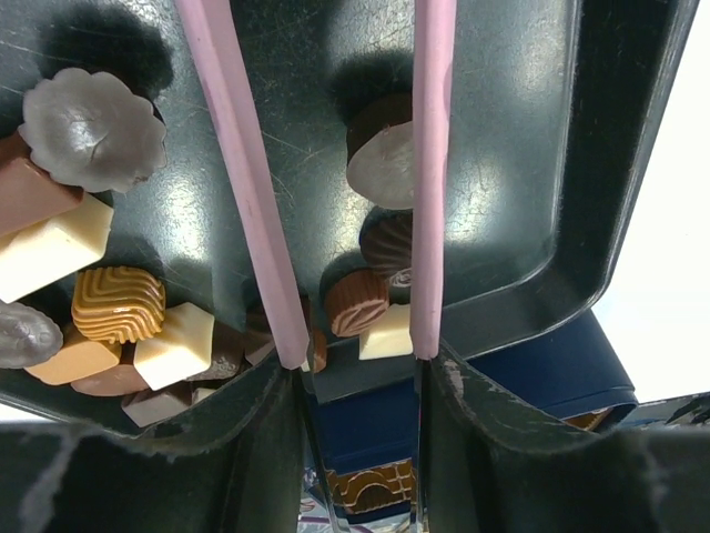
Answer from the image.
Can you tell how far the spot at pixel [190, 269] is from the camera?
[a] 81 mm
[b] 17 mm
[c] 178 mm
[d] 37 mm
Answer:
c
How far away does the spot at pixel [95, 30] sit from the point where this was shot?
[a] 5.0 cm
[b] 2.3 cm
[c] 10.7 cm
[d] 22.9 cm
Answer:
c
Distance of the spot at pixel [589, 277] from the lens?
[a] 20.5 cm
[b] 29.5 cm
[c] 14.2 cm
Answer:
a
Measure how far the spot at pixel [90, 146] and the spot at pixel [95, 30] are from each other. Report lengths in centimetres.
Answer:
2.5 cm.
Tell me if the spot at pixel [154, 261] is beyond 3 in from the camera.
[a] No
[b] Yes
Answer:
b
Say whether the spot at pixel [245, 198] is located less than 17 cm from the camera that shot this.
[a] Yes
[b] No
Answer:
a
